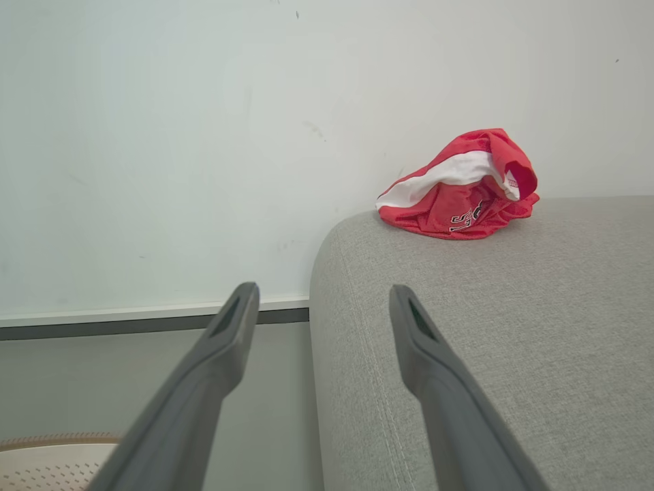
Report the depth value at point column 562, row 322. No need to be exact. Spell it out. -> two hundred fifty-six millimetres
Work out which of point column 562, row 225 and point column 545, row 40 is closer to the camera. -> point column 562, row 225
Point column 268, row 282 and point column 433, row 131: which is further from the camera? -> point column 268, row 282
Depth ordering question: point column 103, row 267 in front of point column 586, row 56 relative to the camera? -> nope
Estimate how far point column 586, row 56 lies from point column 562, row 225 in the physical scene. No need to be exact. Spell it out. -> three hundred eighty-four millimetres
